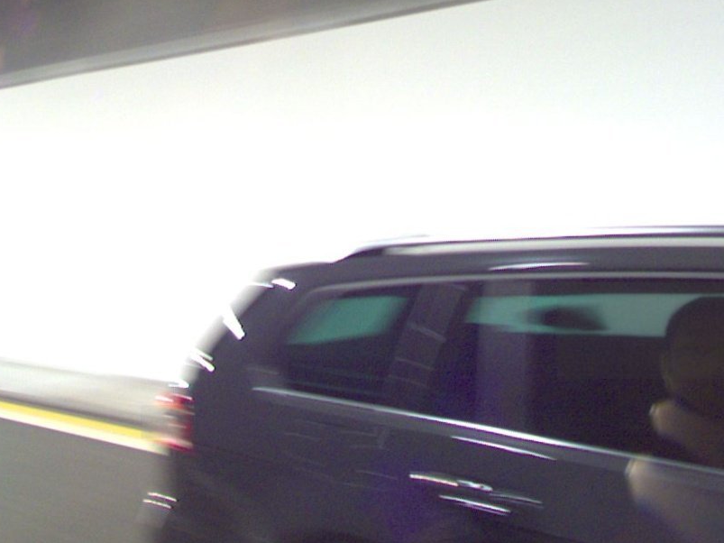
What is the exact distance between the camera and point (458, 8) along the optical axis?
6.62m

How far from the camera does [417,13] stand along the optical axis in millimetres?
6797

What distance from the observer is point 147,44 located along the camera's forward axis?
8.27 metres

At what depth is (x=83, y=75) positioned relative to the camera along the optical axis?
29.0 feet

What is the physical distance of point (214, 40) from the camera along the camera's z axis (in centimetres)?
785

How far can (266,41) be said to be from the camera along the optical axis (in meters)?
7.56
